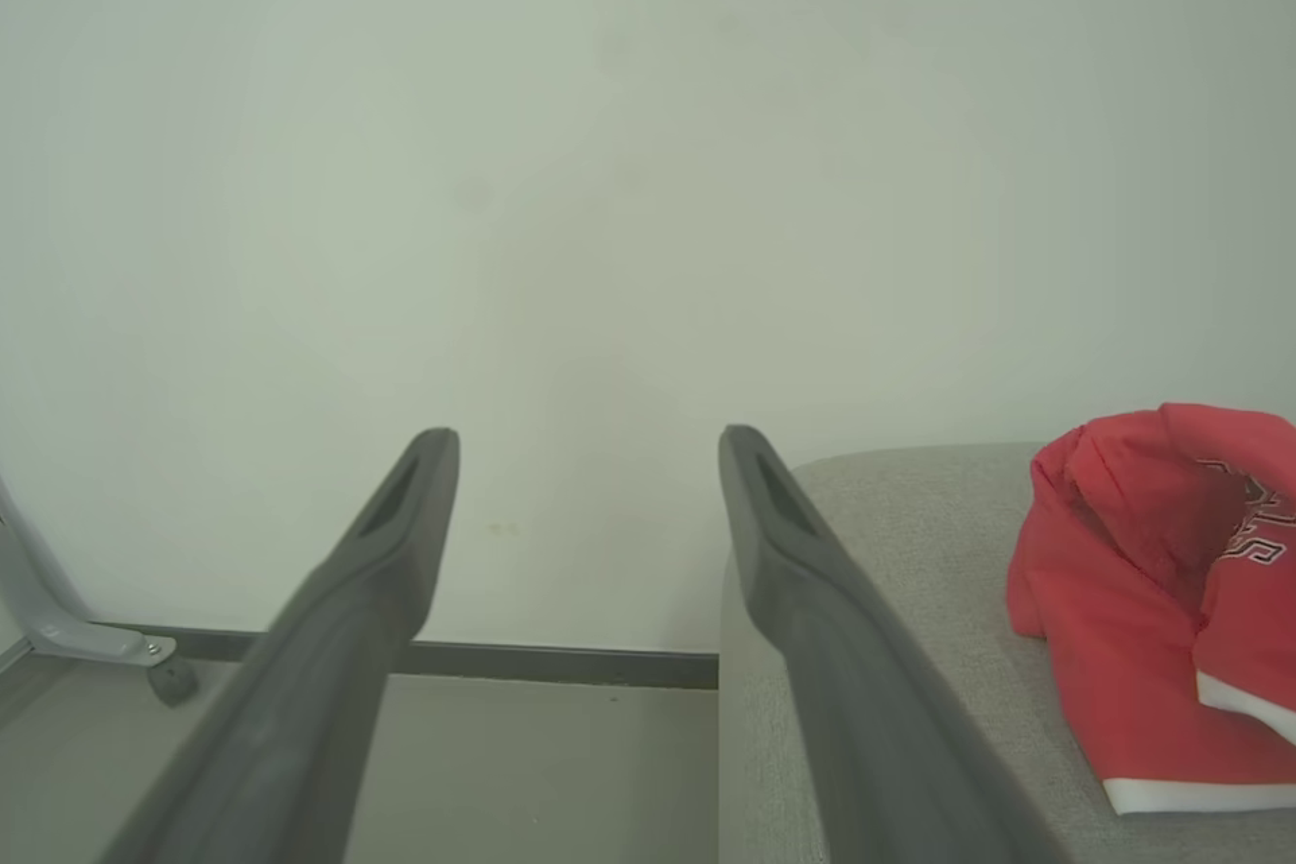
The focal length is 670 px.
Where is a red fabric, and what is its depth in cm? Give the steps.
Position in the image: (1245, 551)
Opposite edges: (1240, 783), (1246, 413)
Size in pixels = sqrt((1246 - 1240)**2 + (783 - 413)**2) = 370 px
Real size ~ 13.2 cm
Distance from the camera = focal length * real size / size in pixels = 670 * 13.2 / 370 = 23.9 cm
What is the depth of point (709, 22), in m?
0.457
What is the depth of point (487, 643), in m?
0.775
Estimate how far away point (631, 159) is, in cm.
50.8
